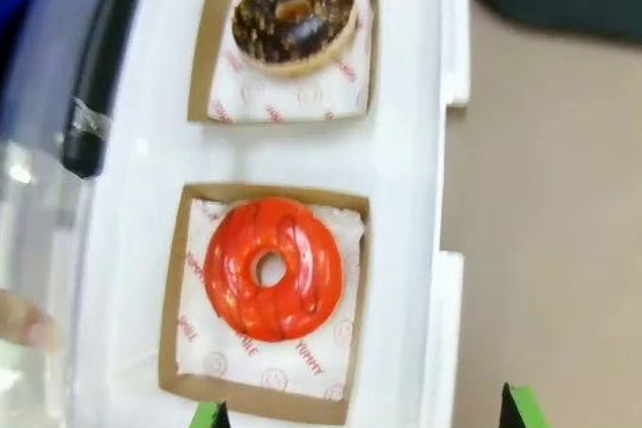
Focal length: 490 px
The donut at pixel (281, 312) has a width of 8.9 cm.
